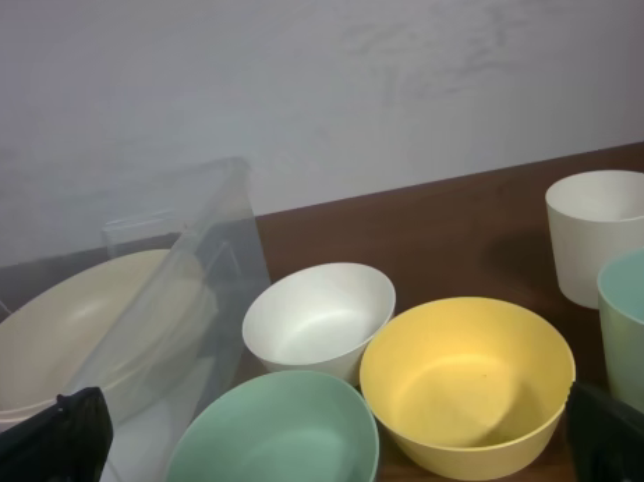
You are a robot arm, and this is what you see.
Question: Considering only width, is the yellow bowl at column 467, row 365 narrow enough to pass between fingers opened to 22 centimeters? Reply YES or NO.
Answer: YES.

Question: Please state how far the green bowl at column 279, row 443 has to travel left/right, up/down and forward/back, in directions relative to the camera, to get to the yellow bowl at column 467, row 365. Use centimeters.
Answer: Right by 13.0 centimeters / up by 4.6 centimeters / forward by 2.0 centimeters.

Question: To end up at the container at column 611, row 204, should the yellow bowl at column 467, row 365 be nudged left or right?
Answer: Right.

